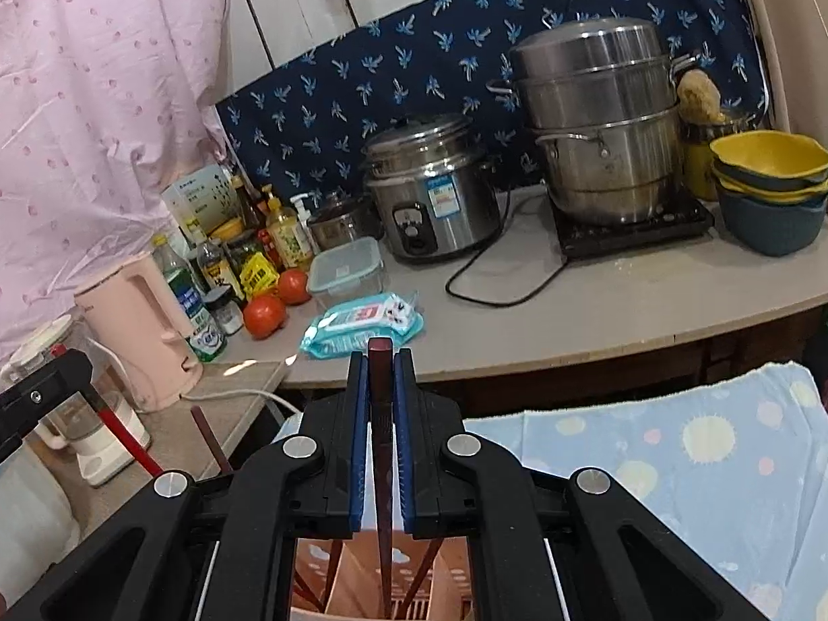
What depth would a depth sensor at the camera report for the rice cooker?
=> I'd say 76.5 centimetres.
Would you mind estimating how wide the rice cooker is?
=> The rice cooker: about 23.0 centimetres.
